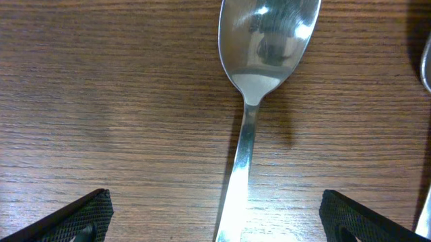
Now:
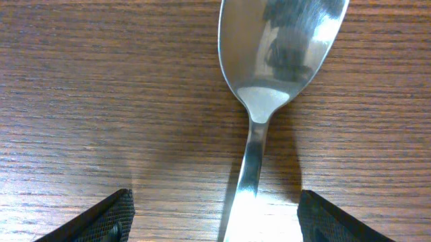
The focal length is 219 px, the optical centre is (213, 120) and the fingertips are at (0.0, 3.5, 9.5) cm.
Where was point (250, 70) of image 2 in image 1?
[244, 61]
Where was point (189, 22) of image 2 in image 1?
[195, 24]
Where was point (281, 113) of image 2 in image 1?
[270, 98]
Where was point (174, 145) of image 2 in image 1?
[182, 125]
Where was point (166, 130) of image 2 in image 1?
[176, 112]
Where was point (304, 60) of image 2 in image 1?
[288, 52]
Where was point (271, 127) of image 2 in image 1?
[262, 109]
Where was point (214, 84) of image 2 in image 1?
[215, 74]
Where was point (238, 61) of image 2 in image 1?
[234, 53]
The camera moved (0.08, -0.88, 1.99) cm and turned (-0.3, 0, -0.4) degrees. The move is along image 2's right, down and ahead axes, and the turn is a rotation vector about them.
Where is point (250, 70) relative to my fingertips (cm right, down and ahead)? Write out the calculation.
Same point in image 1: (244, 61)
Lens distortion: small
Corrected for the turn = (244, 61) rotated by (0.3, 0, 0.4) degrees = (244, 60)
Disparity in y = 60 - 70 = -10 px
Pixels from centre = 60 - 120 = -60 px
Depth = (focal length * move down - pixels from centre * move ahead) / disparity = (219 * (-0.88) - (-60) * 1.99) / (-10) = (-192.72 - (-119.4)) / (-10) = -73.32 / (-10) = 7.3 cm
Right of the camera = (x - centre x) * depth / focal length = (250 - 213) * 7.3 / 219 = 1.2 cm
Down from the camera = (y - centre y) * depth / focal length = (70 - 120) * 7.3 / 219 = -1.7 cm
From the fingertips = (right, down, depth) - fingertips = (1.2, -1.7, 7.3) - (0.0, 3.5, 9.5) = (1.2, -5.2, -2.2) cm
If I closed now, would that point be between the fingertips? no
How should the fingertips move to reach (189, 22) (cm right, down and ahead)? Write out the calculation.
Same point in image 1: (195, 24)
Lens distortion: small
Corrected for the turn = (195, 24) rotated by (0.3, 0, 0.4) degrees = (196, 23)
Disparity in x = 196 - 189 = 7 px, too small to triangulate
Depth: about 8.6 cm
Right of the camera = (x - centre x) * depth / focal length = (189 - 213) * 8.6 / 219 = -0.9 cm
Down from the camera = (y - centre y) * depth / focal length = (22 - 120) * 8.6 / 219 = -3.8 cm
From the fingertips = (right, down, depth) - fingertips = (-0.9, -3.8, 8.6) - (0.0, 3.5, 9.5) = (-0.9, -7.3, -0.9) cm
If I closed now, would that point be between the fingertips? no
